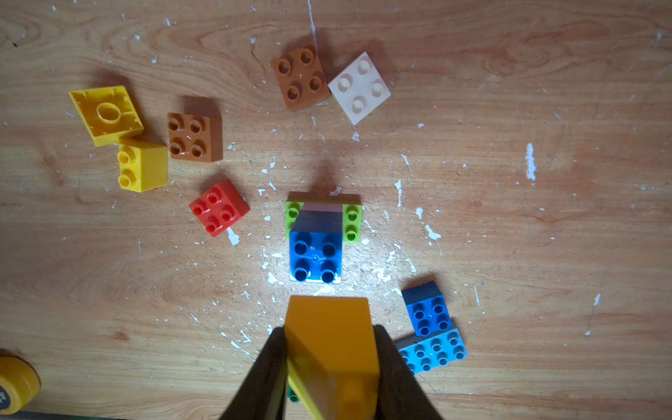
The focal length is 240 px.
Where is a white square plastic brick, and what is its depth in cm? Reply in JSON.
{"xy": [360, 91], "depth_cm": 16.1}
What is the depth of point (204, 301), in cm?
23.6
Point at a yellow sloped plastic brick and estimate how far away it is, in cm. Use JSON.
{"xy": [106, 108], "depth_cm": 17.4}
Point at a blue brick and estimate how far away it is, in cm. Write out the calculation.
Pixel: (423, 298)
Edge pixels: (409, 315), (445, 304)
Size in the image = √((445 − 409)² + (315 − 304)²) = 38 px
Physical size ≈ 3.1 cm
Depth = focal length × physical size / size in the image = 240 × 3.1 / 38 = 19.6 cm
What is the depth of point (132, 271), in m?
0.232
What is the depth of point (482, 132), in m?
0.182
